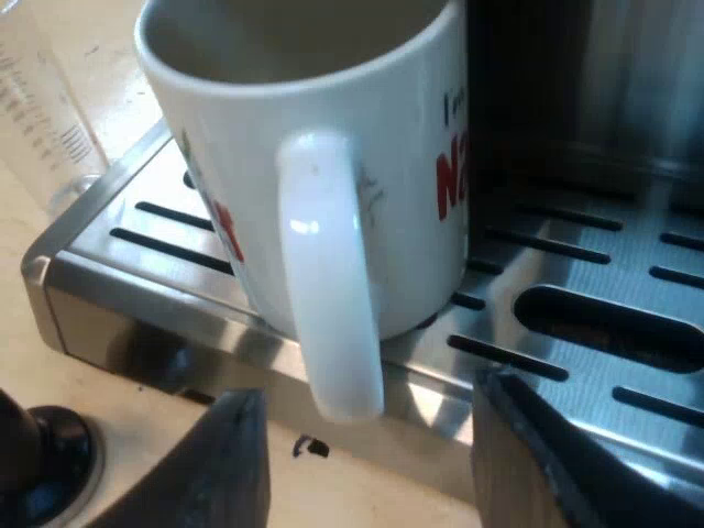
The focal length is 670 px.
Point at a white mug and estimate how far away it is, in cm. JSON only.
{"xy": [316, 112], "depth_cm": 13.8}
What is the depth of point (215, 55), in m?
0.20
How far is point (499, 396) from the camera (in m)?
0.11
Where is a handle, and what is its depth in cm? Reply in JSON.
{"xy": [319, 209], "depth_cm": 12.9}
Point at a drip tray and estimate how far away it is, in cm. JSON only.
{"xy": [580, 294], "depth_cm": 21.3}
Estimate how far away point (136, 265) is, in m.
0.25
